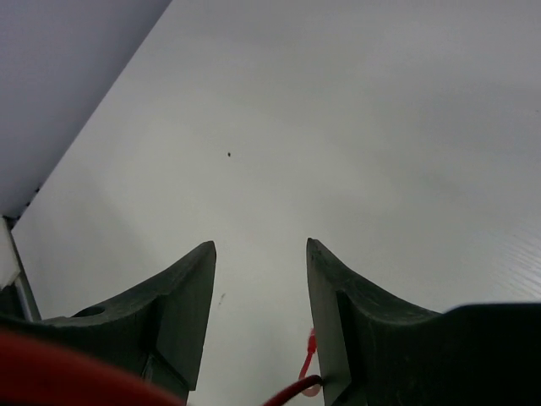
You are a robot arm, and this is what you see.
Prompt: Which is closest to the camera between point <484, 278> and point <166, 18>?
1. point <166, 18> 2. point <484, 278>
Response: 2

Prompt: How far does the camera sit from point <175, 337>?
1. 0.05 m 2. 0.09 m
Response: 2

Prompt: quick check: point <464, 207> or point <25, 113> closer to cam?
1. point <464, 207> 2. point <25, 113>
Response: 1

